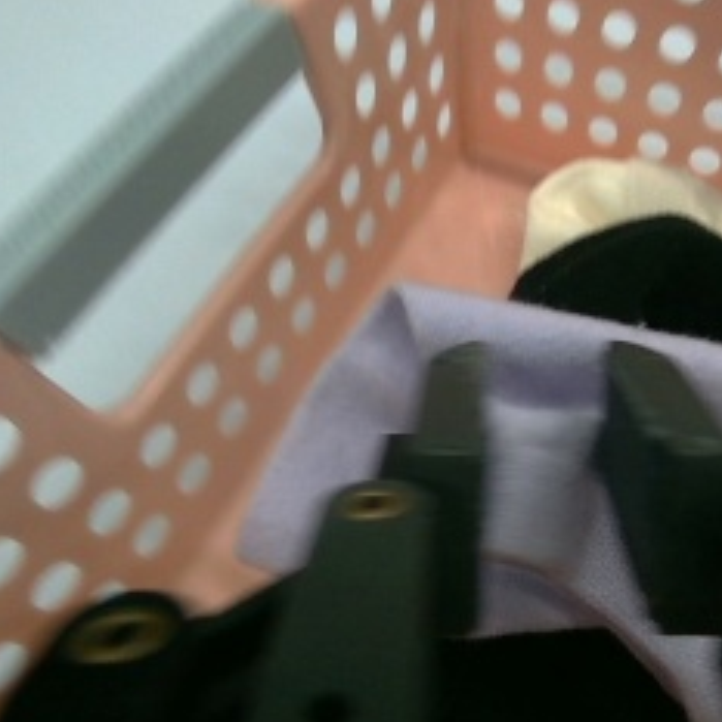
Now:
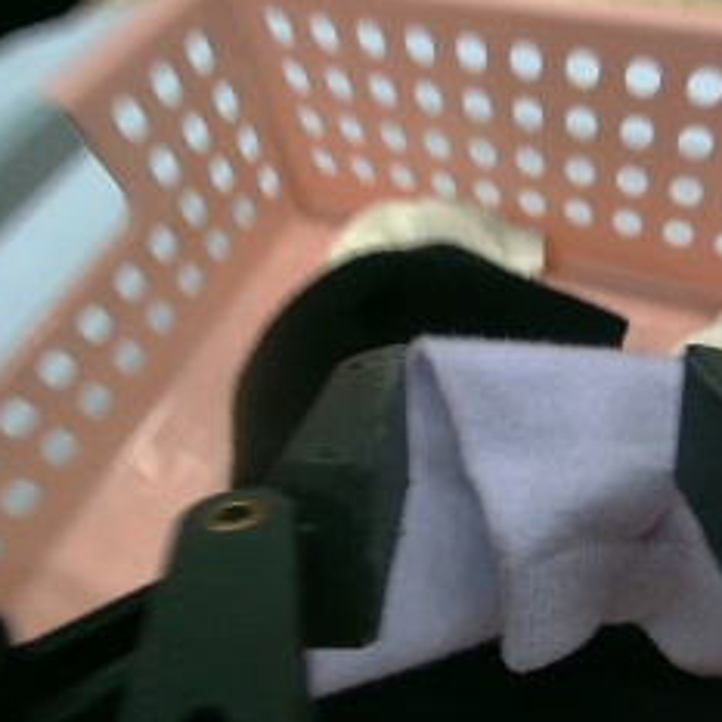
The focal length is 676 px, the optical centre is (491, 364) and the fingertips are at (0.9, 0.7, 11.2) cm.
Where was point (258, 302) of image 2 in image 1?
[422, 258]
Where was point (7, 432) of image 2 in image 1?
[193, 401]
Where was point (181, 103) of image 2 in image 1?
[390, 21]
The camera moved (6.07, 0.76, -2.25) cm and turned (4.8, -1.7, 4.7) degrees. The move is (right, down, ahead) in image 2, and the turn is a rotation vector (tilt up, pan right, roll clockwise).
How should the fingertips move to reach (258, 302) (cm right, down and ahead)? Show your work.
In image 1: (422, 258)
Lens distortion: small
With the camera's turn undone = (422, 258) rotated by (-4.8, 1.7, -4.7) degrees = (437, 321)
Parallax in x = 437 - 258 = 179 px
Pixels from centre = 437 - 491 = -54 px
Depth = (focal length × move right - pixels from centre × move ahead) / parallax = (676 × 6.07 - (-54) × (-2.25)) / 179 = (4103.32 - 121.5) / 179 = 3981.82 / 179 = 22.2 cm
Right of the camera = (x - centre x) × depth / focal length = (258 - 491) × 22.2 / 676 = -7.7 cm
Down from the camera = (y - centre y) × depth / focal length = (302 - 364) × 22.2 / 676 = -2.0 cm
From the fingertips = (right, down, depth) - fingertips = (-7.7, -2.0, 22.2) - (0.9, 0.7, 11.2) = (-8.6, -2.7, 11.0) cm
If I closed now, would that point be between the fingertips? no
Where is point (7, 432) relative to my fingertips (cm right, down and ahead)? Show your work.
In image 1: (193, 401)
Lens distortion: small
With the camera's turn undone = (193, 401) rotated by (-4.8, 1.7, -4.7) degrees = (220, 481)
Parallax in x = 220 - 7 = 213 px
Pixels from centre = 220 - 491 = -271 px
Depth = (focal length × move right - pixels from centre × move ahead) / parallax = (676 × 6.07 - (-271) × (-2.25)) / 213 = (4103.32 - 609.75) / 213 = 3493.57 / 213 = 16.4 cm
Right of the camera ≈ -11.9 cm
Down from the camera ≈ 1.7 cm
From the fingertips = (right, down, depth) - fingertips = (-11.9, 1.7, 16.4) - (0.9, 0.7, 11.2) = (-12.8, 1.0, 5.2) cm
If I closed now, would that point be between the fingertips? no
